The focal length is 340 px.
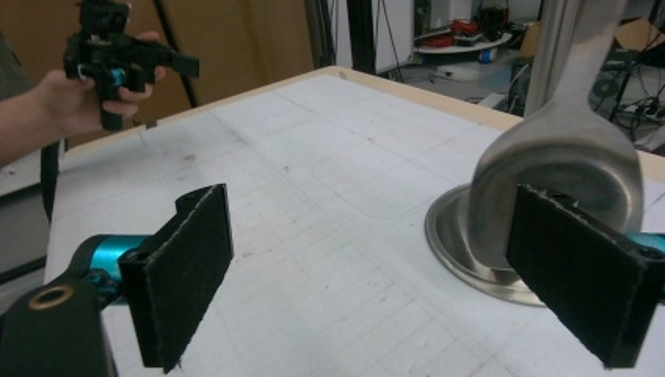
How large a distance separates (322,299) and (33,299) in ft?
0.692

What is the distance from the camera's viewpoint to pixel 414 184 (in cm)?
35.8

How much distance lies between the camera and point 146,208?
0.389 meters

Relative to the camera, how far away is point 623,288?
2.53 inches

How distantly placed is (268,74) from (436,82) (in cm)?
121.4

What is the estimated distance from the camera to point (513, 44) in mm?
2843

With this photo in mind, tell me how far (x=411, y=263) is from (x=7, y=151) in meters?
0.500

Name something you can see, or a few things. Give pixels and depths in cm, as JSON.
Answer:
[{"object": "spoon", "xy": [557, 165], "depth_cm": 17.0}]

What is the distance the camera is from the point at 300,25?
2005mm

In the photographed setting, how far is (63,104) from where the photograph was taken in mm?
407

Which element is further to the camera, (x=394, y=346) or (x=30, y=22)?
(x=30, y=22)

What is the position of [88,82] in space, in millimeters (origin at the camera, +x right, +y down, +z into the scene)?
(-292, -126, 405)

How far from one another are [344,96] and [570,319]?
1.847 ft

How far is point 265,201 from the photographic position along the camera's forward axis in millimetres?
367

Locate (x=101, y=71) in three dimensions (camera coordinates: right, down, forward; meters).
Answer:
(-0.226, -0.114, 0.331)

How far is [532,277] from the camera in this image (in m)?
0.091

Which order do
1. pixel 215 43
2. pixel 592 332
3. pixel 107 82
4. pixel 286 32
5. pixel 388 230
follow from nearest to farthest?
pixel 592 332, pixel 388 230, pixel 107 82, pixel 215 43, pixel 286 32

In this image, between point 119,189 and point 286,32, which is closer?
point 119,189
